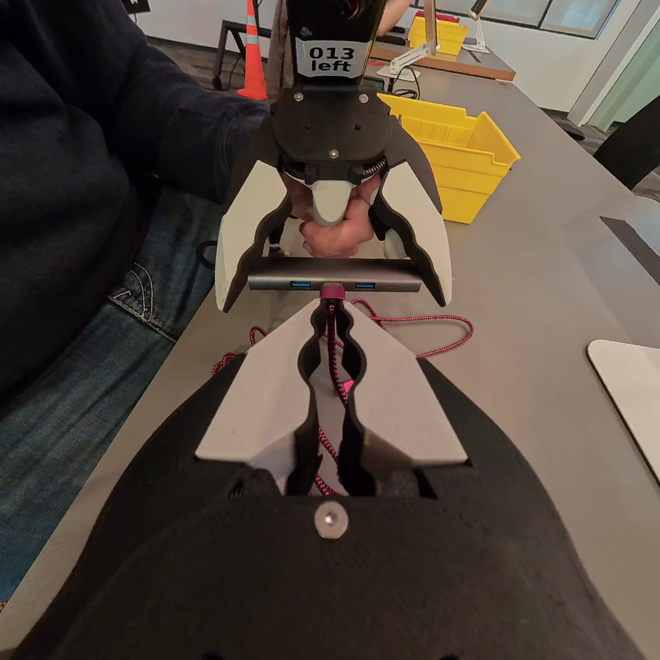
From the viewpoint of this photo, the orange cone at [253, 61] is 263.4 cm away.
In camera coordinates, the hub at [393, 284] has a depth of 17.8 cm.
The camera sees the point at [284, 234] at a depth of 37.7 cm.
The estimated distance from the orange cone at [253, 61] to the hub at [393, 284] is 360.7 cm.
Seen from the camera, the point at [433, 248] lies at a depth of 16.7 cm.
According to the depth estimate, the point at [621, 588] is 17.6 cm from the camera.
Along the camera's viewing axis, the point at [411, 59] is 113.3 cm out.
